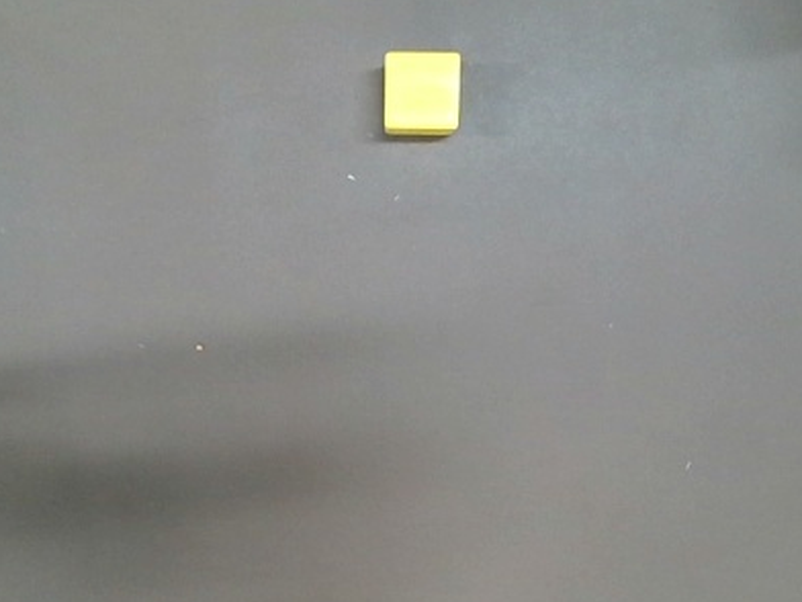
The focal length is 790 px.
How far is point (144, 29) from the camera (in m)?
0.564
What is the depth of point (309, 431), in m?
0.618
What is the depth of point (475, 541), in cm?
63.4
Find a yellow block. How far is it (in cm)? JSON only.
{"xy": [424, 93], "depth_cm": 52.5}
